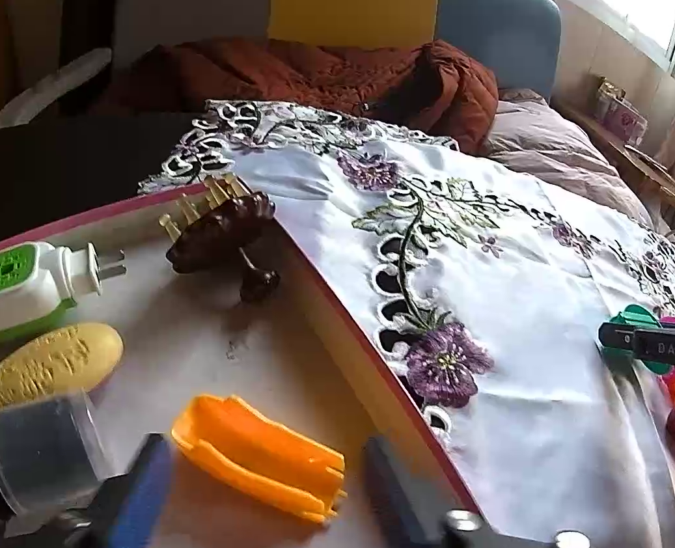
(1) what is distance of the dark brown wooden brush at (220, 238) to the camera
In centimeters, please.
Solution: roughly 19.3cm
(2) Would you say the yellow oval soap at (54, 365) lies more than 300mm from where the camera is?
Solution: no
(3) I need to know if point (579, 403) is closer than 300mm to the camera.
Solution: yes
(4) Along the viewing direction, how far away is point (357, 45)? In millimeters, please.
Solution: roughly 818mm
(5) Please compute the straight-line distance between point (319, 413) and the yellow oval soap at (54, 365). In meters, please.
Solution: roughly 0.121m
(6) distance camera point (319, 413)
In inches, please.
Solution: roughly 6.9in
